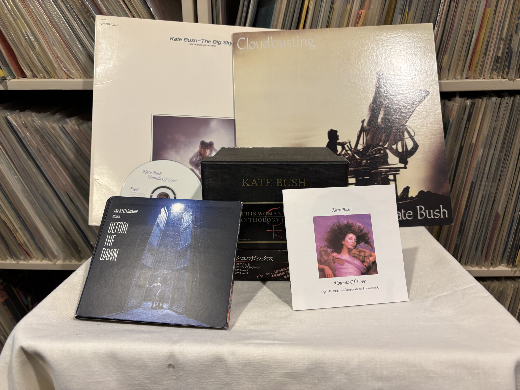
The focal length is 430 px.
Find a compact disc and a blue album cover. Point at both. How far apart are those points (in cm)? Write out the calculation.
Compact disc: pixel (163, 181), depth ≈ 60.6 cm
Blue album cover: pixel (163, 262), depth ≈ 46.7 cm
Offset in the image plane ≈ 9.8 cm
Depth offset = 60.6 - 46.7 = 13.9 cm
Distance = sqrt(offset in the image plane^2 + depth offset^2) = sqrt(9.8^2 + 13.9^2) = 17.0 cm
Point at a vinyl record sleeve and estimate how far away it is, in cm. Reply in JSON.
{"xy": [351, 106], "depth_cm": 61.5}
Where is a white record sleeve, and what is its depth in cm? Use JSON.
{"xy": [157, 98], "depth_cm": 62.4}
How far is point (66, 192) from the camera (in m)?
0.67
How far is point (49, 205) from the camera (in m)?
0.68
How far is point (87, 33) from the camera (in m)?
0.63
